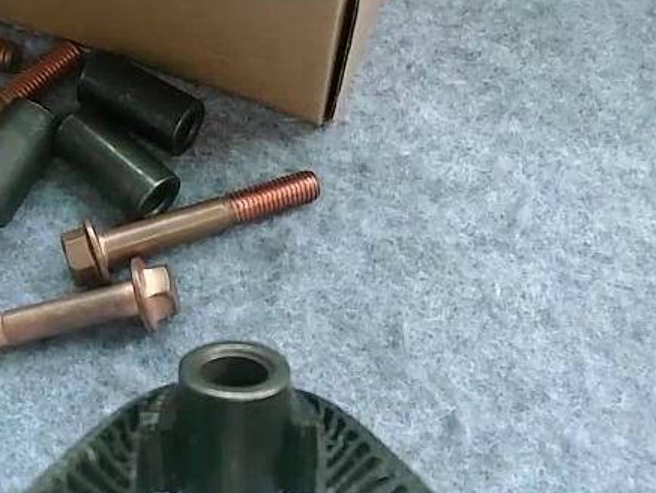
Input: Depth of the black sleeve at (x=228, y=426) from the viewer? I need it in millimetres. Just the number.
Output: 107
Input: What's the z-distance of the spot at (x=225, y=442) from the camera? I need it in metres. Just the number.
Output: 0.108
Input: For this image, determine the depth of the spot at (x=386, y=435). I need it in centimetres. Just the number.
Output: 18.3
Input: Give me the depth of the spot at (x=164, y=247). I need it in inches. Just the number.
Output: 7.5
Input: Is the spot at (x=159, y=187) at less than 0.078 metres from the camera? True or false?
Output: false
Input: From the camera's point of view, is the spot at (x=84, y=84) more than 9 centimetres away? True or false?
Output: true
